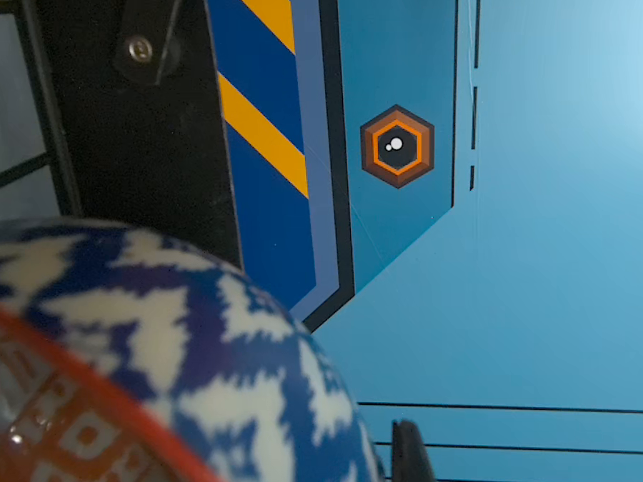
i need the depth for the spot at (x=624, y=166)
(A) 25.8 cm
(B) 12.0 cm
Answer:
A
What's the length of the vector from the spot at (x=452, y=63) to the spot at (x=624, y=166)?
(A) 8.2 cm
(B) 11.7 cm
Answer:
B
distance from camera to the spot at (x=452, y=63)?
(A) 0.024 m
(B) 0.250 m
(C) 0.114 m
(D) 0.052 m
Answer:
B
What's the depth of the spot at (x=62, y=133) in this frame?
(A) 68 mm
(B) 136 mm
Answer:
B
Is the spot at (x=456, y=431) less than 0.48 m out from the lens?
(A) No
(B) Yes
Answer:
B
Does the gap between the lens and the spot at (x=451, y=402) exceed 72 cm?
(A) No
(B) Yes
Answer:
A
